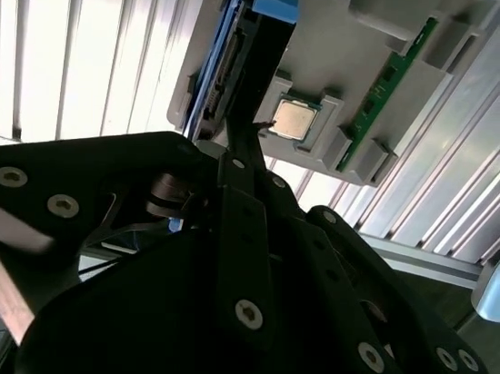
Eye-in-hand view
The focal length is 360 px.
Query: Edge to edge, how wide is the processor chip?
Result: 3.2 cm
Query: Estimate the distance between the camera and the processor chip.
Result: 30.2 cm
